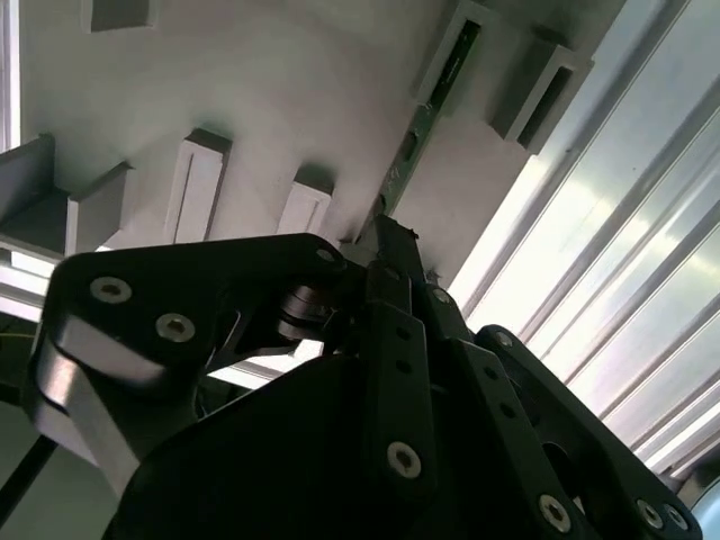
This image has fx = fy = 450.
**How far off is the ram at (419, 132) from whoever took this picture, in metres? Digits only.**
0.177

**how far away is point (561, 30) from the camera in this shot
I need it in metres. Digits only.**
0.165

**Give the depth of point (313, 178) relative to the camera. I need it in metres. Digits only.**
0.197

